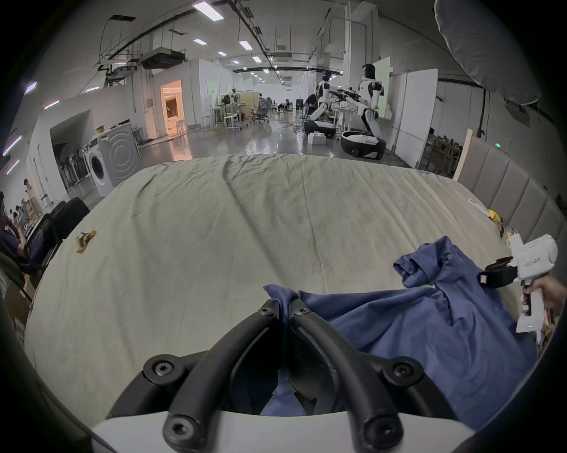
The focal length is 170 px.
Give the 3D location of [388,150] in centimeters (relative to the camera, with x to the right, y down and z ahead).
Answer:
(213.8, -155.9, 275.2)

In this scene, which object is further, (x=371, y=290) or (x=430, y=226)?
(x=430, y=226)

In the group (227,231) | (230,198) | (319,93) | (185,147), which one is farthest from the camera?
(185,147)

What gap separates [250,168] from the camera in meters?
0.555

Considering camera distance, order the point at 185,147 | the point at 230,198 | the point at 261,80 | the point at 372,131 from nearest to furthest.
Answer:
the point at 230,198, the point at 372,131, the point at 185,147, the point at 261,80

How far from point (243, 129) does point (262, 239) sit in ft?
16.299

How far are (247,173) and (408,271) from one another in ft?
1.676

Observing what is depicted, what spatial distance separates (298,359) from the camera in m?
0.074

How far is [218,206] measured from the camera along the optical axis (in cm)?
37.7

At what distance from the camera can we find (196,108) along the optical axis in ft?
14.865

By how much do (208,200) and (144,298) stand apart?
0.913ft

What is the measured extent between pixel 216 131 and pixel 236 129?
1.931 ft

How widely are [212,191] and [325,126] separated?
347.0cm

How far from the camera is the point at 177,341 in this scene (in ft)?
0.505

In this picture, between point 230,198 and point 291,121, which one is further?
point 291,121

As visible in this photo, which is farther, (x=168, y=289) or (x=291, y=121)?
(x=291, y=121)

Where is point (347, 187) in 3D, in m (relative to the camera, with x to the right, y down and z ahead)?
(0.188, -0.118, 0.465)

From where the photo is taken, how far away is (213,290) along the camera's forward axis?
0.218 metres

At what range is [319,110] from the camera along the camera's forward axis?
116.47 inches

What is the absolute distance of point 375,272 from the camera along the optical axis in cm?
24.5

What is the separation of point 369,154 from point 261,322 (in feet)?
9.150

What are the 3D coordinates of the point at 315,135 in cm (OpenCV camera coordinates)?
(57.5, -164.9, 268.7)

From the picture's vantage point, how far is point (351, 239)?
0.302 meters
